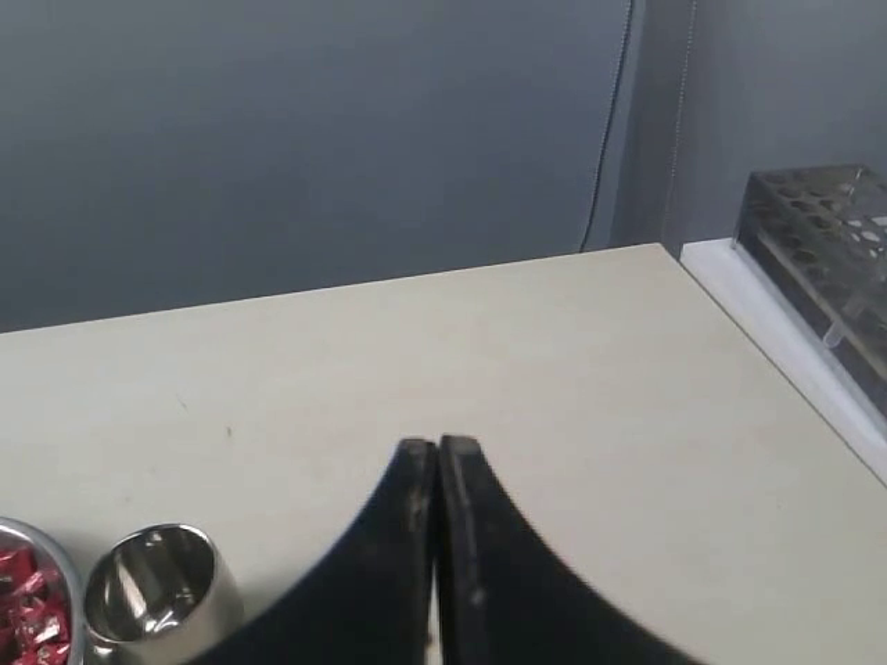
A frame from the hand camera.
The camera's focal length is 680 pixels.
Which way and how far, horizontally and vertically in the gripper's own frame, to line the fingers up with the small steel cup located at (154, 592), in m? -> left 0.16 m, down 0.21 m
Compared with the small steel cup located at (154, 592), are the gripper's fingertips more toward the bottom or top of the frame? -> top
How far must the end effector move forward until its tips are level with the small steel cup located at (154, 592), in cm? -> 20 cm
